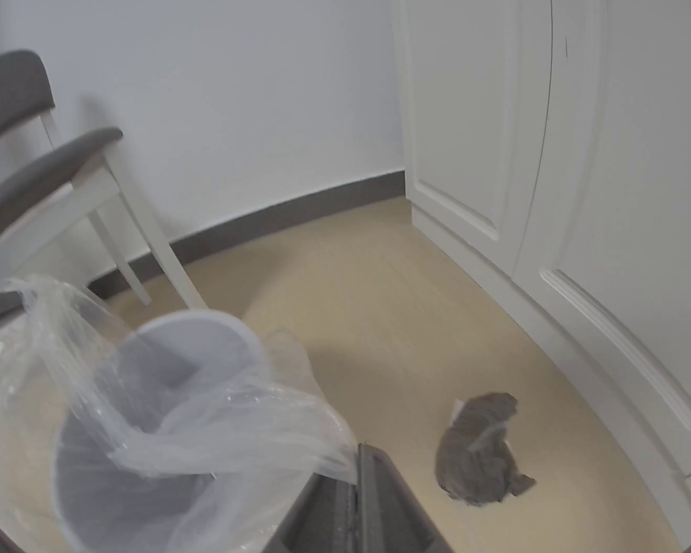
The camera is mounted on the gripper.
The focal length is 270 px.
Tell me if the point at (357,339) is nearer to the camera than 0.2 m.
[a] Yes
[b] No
[b] No
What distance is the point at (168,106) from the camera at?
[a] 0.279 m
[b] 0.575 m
[b] 0.575 m
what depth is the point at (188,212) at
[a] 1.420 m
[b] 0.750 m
[b] 0.750 m
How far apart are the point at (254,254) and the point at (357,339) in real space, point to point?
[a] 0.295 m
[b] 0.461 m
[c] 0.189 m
[b] 0.461 m
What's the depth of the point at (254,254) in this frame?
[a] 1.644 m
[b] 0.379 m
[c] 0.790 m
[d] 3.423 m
[c] 0.790 m
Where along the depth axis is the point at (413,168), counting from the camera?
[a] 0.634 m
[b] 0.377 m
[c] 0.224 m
[a] 0.634 m
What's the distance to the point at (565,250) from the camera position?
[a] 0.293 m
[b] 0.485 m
[a] 0.293 m
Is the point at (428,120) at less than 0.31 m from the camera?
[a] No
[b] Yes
[a] No
